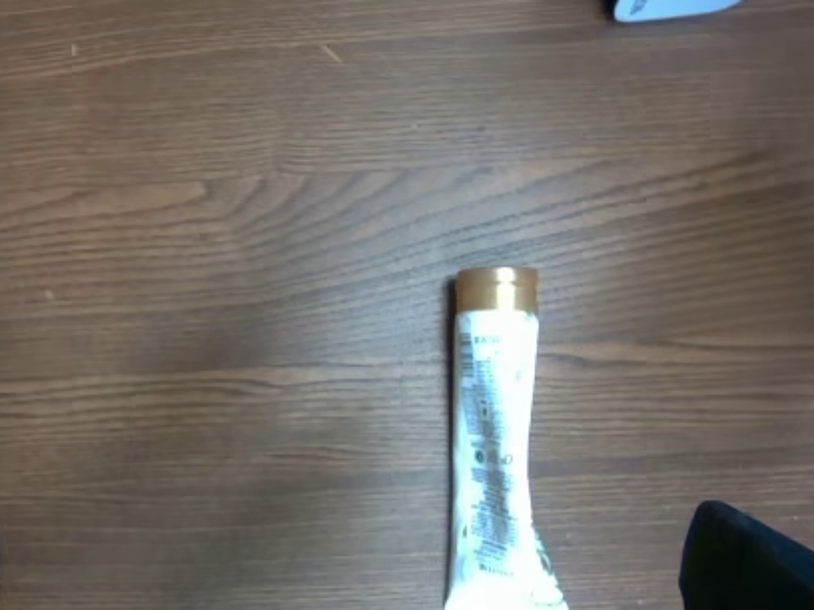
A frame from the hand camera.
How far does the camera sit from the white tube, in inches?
14.3 in
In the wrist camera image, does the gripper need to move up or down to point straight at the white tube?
Down
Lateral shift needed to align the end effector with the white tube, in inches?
Right by 3.8 in
